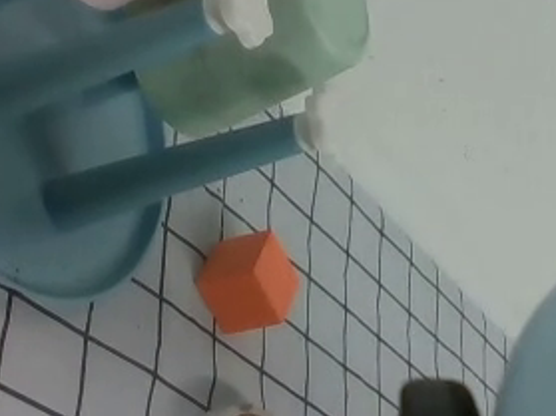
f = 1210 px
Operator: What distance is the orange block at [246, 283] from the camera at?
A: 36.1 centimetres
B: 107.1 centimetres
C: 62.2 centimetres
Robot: C
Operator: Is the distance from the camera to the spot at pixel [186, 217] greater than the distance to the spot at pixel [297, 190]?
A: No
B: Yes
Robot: A
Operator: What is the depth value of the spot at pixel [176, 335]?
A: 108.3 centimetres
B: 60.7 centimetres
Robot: B
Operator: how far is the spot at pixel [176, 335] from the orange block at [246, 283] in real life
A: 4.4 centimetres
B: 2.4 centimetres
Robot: A
